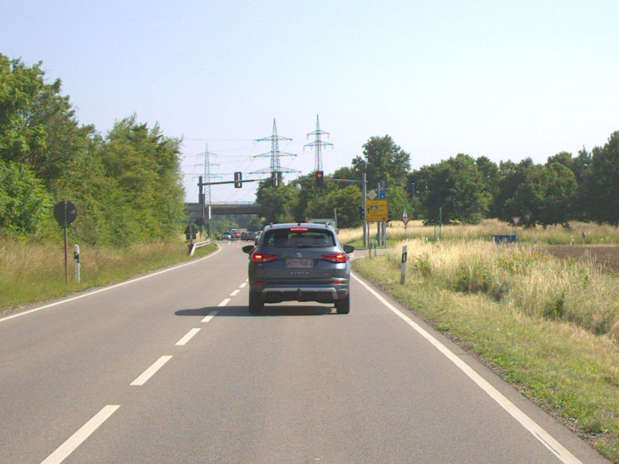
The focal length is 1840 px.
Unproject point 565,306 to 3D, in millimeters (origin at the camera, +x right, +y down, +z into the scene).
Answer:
(4401, 1278, 31602)

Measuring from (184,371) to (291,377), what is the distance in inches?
50.1

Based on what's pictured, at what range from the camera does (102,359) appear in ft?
67.9

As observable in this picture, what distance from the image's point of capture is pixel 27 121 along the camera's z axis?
61378mm

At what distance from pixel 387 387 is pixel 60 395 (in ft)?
10.1

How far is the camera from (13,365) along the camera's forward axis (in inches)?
780

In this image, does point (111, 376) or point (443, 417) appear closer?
point (443, 417)

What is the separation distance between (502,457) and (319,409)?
342cm

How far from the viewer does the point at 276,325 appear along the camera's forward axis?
2788 cm

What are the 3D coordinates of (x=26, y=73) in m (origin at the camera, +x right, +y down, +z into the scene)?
(-9.26, -5.15, 60.34)

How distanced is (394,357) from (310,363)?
1.40 meters

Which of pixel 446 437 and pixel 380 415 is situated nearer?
pixel 446 437

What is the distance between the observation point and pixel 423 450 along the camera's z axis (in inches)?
490

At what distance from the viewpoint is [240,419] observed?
1446 cm

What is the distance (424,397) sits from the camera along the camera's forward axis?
16185mm

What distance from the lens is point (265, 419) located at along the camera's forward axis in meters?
14.5

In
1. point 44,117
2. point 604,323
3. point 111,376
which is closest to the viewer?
point 111,376

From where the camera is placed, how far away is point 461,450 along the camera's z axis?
1239cm

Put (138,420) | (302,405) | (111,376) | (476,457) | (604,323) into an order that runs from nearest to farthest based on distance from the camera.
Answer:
1. (476,457)
2. (138,420)
3. (302,405)
4. (111,376)
5. (604,323)

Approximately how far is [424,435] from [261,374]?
525 centimetres

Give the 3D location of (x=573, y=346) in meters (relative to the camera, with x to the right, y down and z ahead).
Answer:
(3.36, 1.44, 23.34)

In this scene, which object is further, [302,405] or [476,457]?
[302,405]

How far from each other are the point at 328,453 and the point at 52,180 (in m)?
50.5
